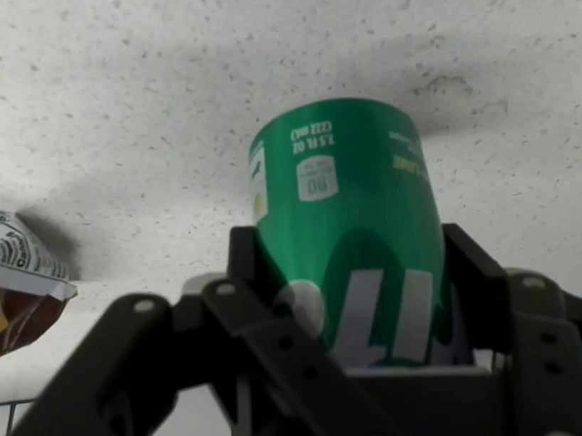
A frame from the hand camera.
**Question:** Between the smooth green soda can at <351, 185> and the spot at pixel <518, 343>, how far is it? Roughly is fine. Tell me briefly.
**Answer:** About 6 cm, straight-line.

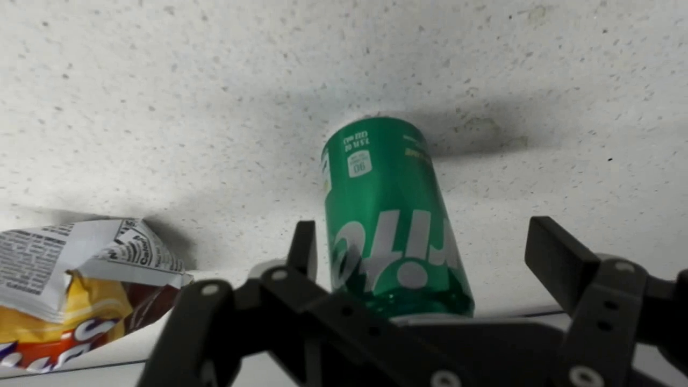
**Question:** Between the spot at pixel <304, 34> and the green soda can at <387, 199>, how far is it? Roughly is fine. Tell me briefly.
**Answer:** About 7 cm, straight-line.

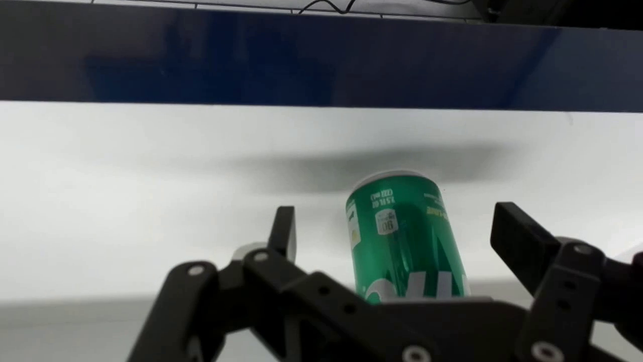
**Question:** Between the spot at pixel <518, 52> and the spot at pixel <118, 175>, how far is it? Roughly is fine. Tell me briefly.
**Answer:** About 23 cm, straight-line.

